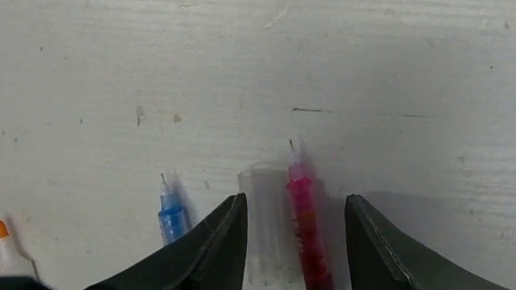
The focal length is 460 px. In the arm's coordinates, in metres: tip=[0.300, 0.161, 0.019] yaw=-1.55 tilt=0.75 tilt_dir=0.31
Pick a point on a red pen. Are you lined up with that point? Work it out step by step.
Red pen: pixel (310, 245)
Going straight down, the gripper lands at: (299, 184)
Offset right in the image ≈ 0.005 m
Offset up in the image ≈ -0.021 m
Image right, in the arm's axes = (cos(yaw), sin(yaw)) = (cos(-1.55), sin(-1.55)) = (0.021, -1.000)
Image up, in the arm's axes = (-sin(yaw), cos(yaw)) = (1.000, 0.021)
Move = offset right × image right + offset up × image up = 0.005 × (0.021, -1.000) + (-0.021) × (1.000, 0.021) = (-0.021, -0.005) m
Goal = tip + move = (0.300, 0.161) + (-0.021, -0.005) = (0.279, 0.156) m
Length of the move = √((-0.021)² + (-0.005)²) = 0.022 m
Lined up (within 0.02 m)? 0.022 ≥ 0.02, so no
